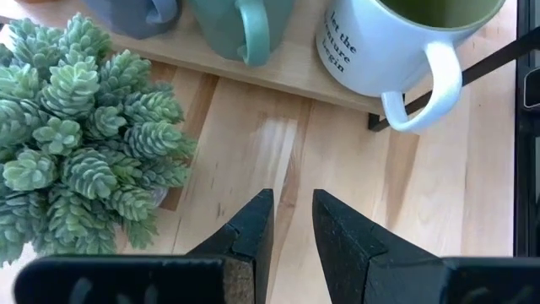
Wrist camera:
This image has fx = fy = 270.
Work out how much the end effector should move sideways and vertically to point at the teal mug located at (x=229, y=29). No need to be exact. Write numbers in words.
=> Left: four centimetres and up: seven centimetres.
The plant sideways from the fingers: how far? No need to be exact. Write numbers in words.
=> Left: eleven centimetres.
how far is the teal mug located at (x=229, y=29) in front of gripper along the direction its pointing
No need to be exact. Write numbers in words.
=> Eleven centimetres.
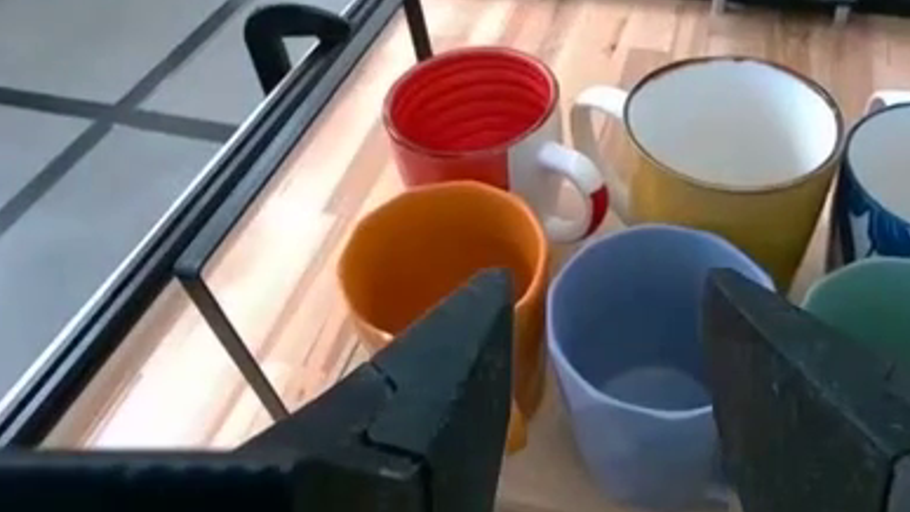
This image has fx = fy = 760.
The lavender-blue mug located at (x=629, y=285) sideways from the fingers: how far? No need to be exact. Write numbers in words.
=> Right: two centimetres.
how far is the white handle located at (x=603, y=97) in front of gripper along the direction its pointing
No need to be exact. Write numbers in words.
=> Twenty-seven centimetres.
